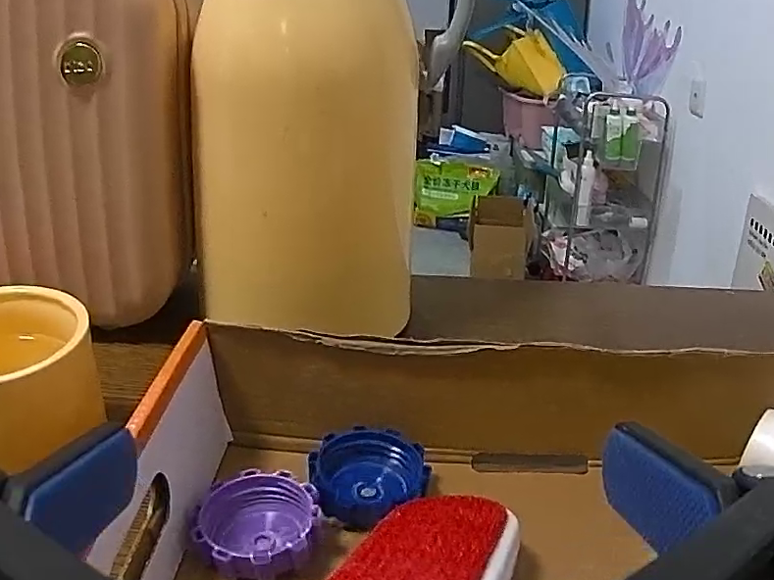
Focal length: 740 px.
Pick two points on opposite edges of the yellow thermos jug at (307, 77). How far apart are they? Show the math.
Physical size ≈ 13.1 cm
Edges: (193, 66), (418, 89)
Apparent size = √((418 - 193)² + (89 - 66)²) = 226 px
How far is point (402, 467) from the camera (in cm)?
31.9
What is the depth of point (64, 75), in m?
0.381
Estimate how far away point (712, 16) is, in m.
1.619
